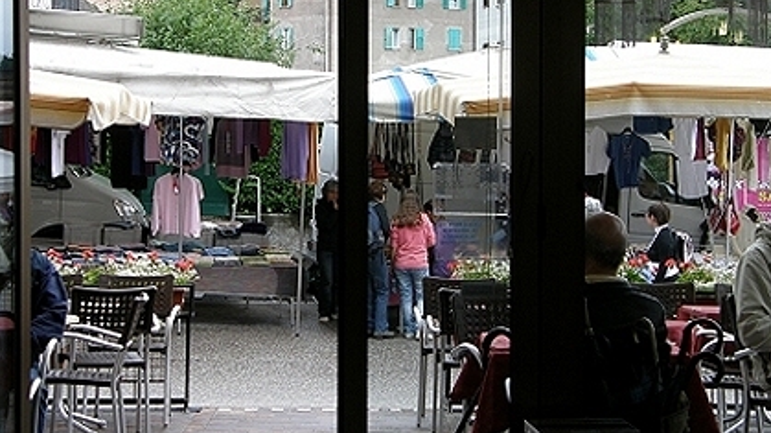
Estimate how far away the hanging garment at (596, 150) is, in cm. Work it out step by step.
Edges: (596, 125), (596, 175)
Actual span ≈ 32.6 cm
Span in the image = 175 − 125 = 50 px
Focal length ≈ 1370 px
Distance = focal length × actual span / span in the image = 1370 × 32.6 / 50 = 893.2 cm
